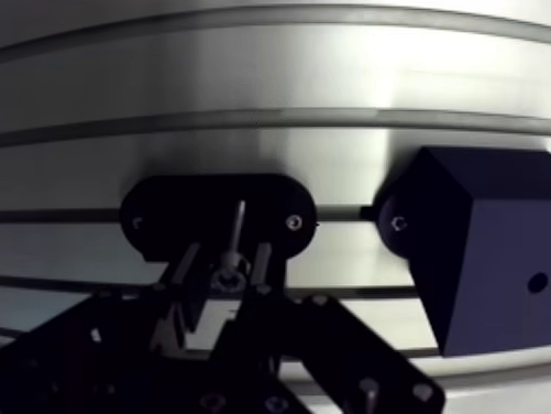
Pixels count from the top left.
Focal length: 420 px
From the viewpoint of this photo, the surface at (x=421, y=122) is 20.0 cm away.
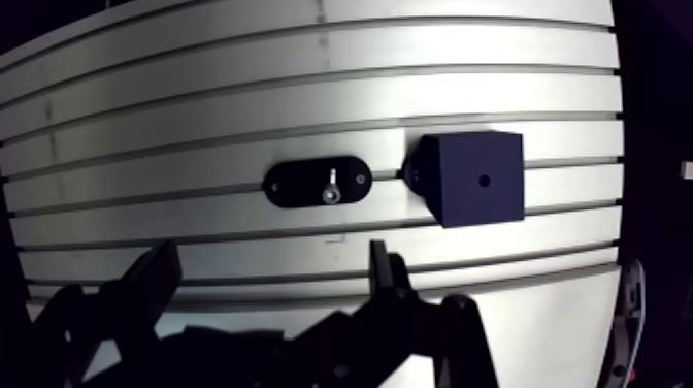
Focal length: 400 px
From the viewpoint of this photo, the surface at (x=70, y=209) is 40.6 cm away.
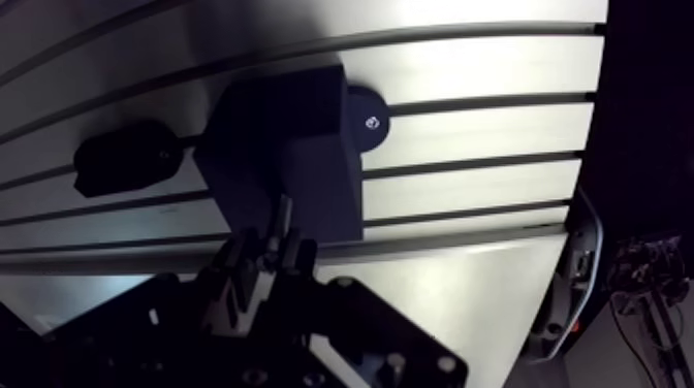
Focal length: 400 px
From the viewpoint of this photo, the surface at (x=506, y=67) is 21.7 cm away.
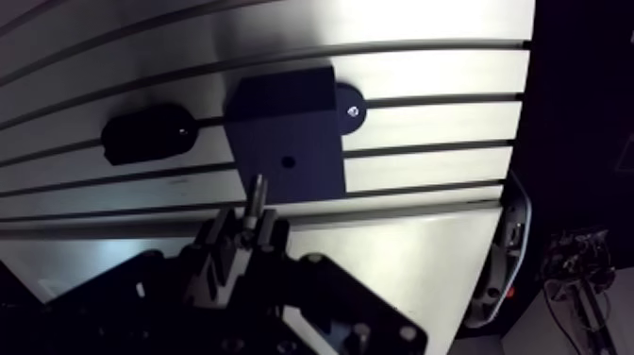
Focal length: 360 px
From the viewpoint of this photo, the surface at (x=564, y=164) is 146.5 cm away.
